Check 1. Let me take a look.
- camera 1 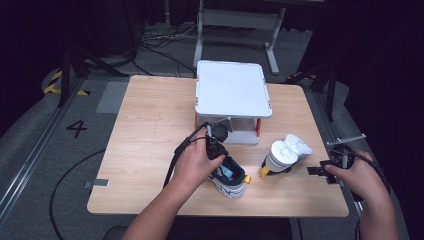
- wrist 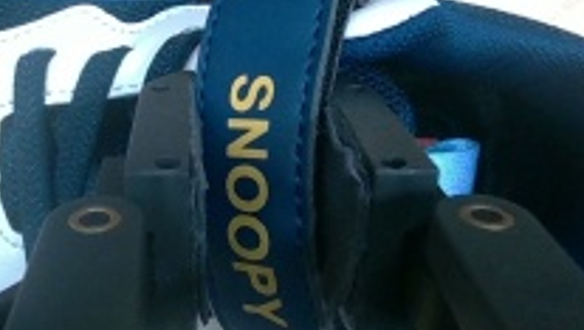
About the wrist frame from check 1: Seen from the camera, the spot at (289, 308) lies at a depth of 0.092 metres.
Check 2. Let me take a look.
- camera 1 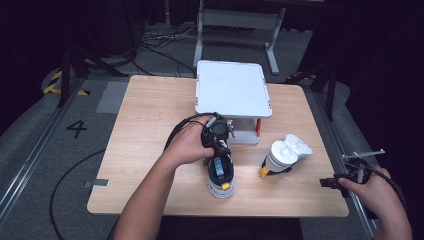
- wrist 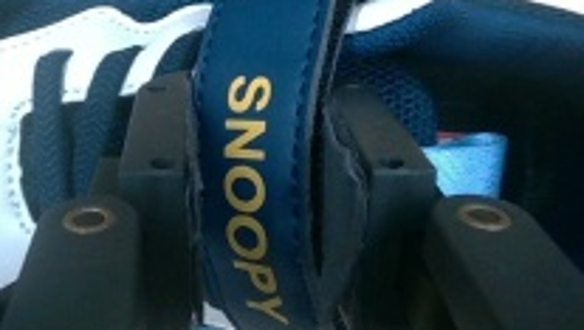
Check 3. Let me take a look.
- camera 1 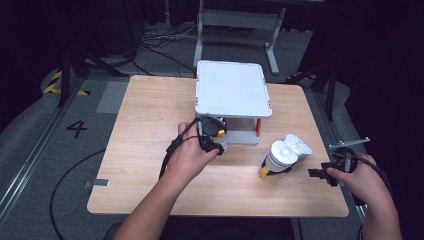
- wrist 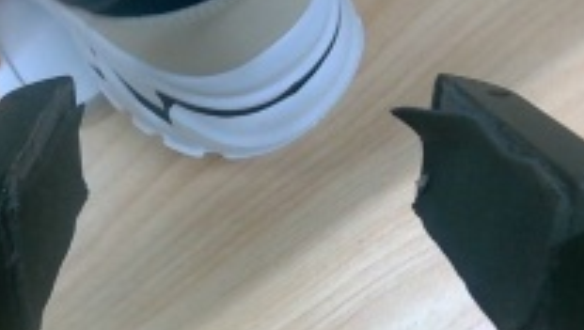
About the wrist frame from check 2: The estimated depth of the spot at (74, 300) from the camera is 0.061 metres.
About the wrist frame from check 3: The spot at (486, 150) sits 0.095 metres from the camera.
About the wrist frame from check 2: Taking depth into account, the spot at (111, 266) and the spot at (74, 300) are 0.006 metres apart.
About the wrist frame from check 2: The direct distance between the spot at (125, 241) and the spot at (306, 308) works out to 0.036 metres.
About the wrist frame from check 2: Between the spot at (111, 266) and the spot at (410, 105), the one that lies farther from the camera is the spot at (410, 105).
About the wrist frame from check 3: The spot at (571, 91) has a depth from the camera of 0.232 metres.
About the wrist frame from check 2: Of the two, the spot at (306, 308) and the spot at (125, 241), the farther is the spot at (306, 308).
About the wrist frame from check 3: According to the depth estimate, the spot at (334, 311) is 0.213 metres from the camera.
